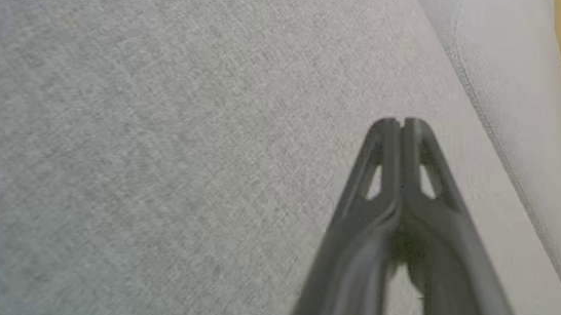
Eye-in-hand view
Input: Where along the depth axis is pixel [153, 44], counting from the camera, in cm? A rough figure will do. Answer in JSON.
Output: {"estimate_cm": 17}
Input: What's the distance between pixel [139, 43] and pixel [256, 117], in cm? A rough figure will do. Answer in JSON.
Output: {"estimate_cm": 5}
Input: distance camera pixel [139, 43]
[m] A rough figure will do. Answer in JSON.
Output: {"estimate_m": 0.17}
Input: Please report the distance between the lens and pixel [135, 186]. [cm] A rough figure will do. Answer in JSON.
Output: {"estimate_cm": 16}
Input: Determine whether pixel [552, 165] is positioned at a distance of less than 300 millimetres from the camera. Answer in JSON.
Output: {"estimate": false}
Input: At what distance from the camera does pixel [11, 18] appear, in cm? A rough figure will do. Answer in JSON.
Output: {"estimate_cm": 15}
